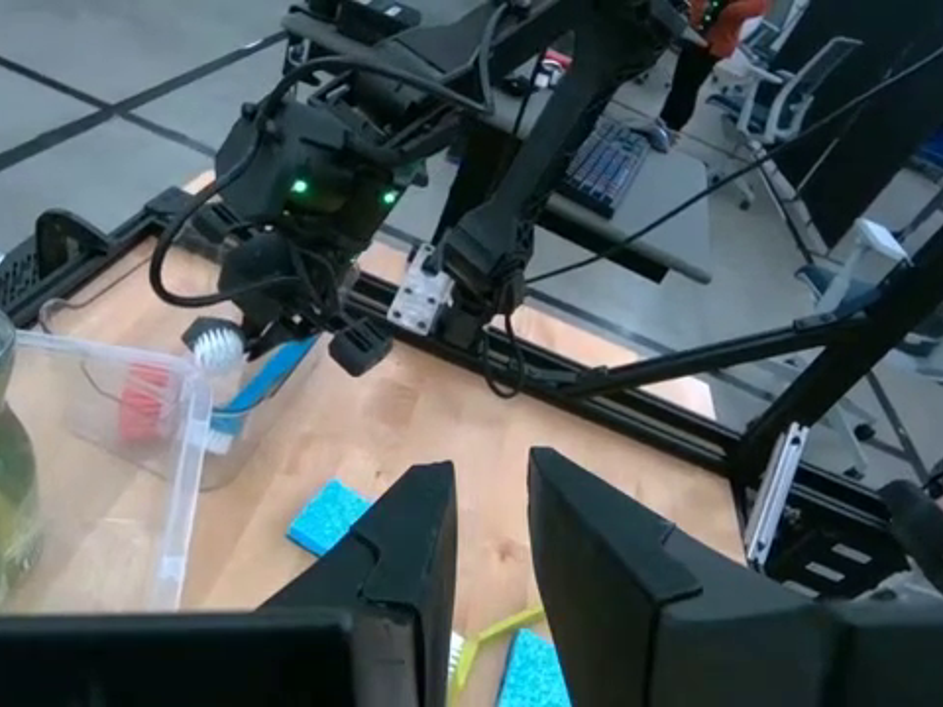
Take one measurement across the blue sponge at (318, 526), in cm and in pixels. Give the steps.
Real size ≈ 5.9 cm
Edge pixels: (301, 545), (350, 491)
Size in pixels = √((350 - 301)² + (545 - 491)²) = 73 px
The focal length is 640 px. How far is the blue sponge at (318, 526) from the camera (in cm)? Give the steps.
Distance from the camera = focal length · real size / size in pixels = 640 · 5.9 / 73 = 51.7 cm
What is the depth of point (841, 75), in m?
3.872
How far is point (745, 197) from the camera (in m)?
4.234
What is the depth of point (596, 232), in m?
0.970
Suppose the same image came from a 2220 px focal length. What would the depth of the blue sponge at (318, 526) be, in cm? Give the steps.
Distance from the camera = focal length · real size / size in pixels = 2220 · 5.9 / 73 = 179.4 cm
